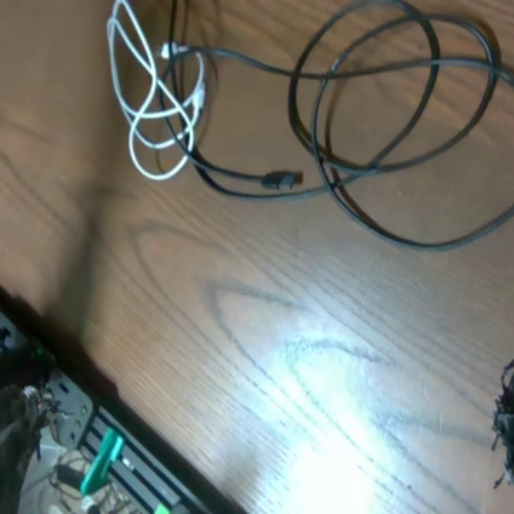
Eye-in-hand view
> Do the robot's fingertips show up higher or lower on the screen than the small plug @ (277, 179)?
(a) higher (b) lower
(b)
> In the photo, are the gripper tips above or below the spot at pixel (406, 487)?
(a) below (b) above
(b)
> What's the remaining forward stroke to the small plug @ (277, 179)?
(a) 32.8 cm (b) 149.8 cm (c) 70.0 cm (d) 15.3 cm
(a)
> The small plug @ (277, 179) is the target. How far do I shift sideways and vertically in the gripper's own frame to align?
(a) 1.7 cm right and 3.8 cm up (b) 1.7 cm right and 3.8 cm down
(b)
